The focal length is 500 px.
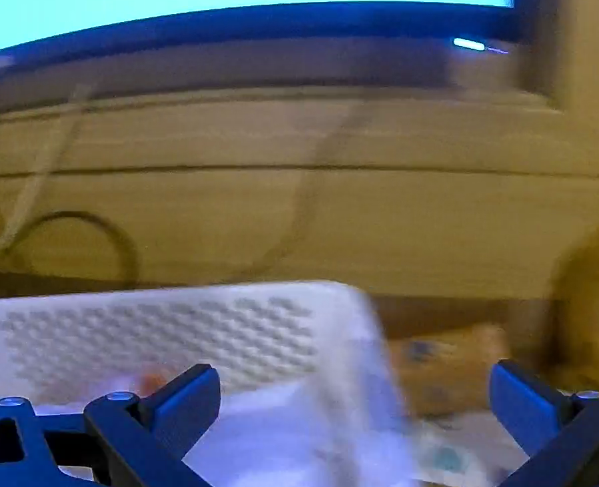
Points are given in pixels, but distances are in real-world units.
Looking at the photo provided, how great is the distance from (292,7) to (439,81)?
129 mm

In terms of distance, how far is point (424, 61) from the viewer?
356mm

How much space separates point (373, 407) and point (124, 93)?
0.347m

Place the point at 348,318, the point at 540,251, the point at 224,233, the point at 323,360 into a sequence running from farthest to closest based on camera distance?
the point at 224,233
the point at 540,251
the point at 323,360
the point at 348,318

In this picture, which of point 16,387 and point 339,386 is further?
point 16,387

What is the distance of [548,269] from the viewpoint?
395mm

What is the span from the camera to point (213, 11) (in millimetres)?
317

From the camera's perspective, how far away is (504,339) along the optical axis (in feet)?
1.424

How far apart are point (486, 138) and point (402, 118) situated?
6.7 centimetres

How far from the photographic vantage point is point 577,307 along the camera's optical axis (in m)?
0.375

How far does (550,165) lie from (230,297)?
10.50 inches

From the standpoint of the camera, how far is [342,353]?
298 mm

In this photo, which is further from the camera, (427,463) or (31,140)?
(31,140)

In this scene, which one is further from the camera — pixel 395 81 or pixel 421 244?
pixel 421 244

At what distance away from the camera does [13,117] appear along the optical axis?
0.443 m

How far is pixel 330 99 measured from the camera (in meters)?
0.378

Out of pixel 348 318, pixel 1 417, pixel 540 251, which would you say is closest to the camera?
pixel 1 417

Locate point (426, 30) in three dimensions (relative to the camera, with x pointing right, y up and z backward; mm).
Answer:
(80, 140, -297)

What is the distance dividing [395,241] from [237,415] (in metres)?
0.193

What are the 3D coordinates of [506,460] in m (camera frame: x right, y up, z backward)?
(0.155, -0.167, -0.330)

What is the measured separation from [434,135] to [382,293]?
0.148m

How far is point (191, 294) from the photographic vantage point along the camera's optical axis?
12.69 inches

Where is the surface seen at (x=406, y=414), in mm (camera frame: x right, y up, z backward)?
(88, -145, -395)
